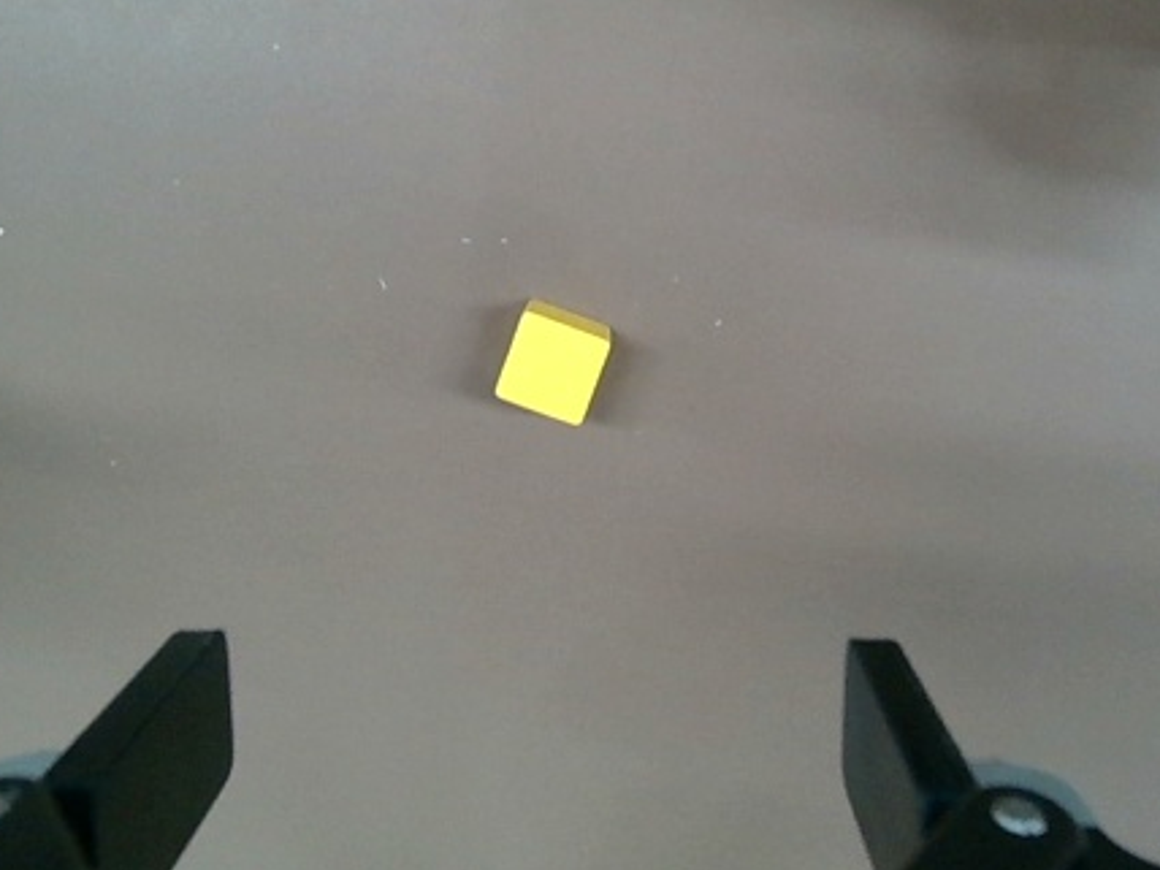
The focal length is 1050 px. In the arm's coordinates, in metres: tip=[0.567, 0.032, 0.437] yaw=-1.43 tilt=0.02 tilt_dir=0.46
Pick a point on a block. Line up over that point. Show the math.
Block: at (556, 361)
Spot straight below the gripper: (594, 310)
Error right in the picture ≈ -0.020 m
Error up in the picture ≈ -0.021 m
Picture right, in the arm's axes = (cos(yaw), sin(yaw)) = (cos(-1.43), sin(-1.43)) = (0.140, -0.990)
Picture up, in the arm's axes = (-sin(yaw), cos(yaw)) = (0.990, 0.140)
Move = error right × picture right + error up × picture up = -0.020 × (0.140, -0.990) + (-0.021) × (0.990, 0.140) = (-0.024, 0.017) m
New position = tip + move = (0.567, 0.032) + (-0.024, 0.017) = (0.543, 0.049) m
Distance to move = √((-0.024)² + 0.017²) = 0.029 m
Lined up before moving (within 0.02 m)? 0.029 ≥ 0.02, so no
